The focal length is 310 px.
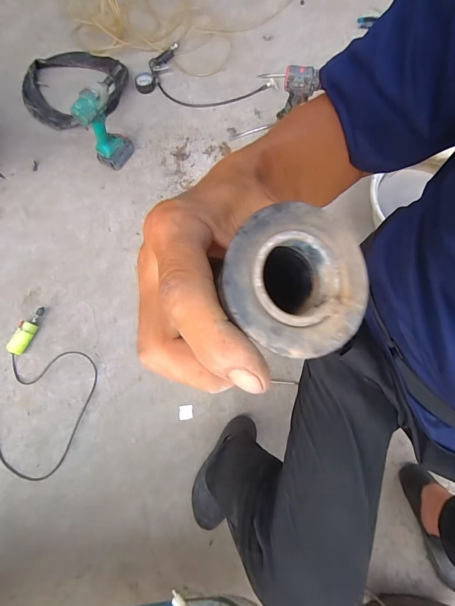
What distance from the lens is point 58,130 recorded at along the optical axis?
103.9cm

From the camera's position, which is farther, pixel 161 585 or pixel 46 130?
pixel 46 130

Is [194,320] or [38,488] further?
[38,488]

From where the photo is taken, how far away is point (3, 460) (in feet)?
2.65

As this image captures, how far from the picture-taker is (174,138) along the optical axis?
1029 mm

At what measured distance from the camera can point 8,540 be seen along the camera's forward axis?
30.06 inches

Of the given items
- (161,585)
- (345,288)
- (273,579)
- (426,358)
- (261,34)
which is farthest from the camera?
(261,34)

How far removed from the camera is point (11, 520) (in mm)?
774

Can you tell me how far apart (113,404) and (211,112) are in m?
1.00

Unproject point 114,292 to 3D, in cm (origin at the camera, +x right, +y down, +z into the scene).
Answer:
(-32.9, -3.3, 91.0)

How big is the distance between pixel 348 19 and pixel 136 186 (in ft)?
3.58

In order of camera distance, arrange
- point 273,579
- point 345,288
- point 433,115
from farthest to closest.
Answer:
point 273,579
point 433,115
point 345,288

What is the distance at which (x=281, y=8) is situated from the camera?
1.17 meters

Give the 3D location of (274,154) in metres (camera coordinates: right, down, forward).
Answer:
(0.037, -0.116, 0.236)

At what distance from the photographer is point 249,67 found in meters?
1.09

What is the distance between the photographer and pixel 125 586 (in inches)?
29.18

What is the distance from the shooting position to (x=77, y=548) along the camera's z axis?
769 millimetres

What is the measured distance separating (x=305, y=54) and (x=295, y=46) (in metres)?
0.04

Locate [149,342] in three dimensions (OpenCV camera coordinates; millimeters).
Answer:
(-34, 17, 139)

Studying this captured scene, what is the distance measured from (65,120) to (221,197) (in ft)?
3.94

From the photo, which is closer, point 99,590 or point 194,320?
point 194,320

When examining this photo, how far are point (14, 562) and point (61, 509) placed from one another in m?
0.14

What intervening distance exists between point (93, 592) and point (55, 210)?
3.329 ft
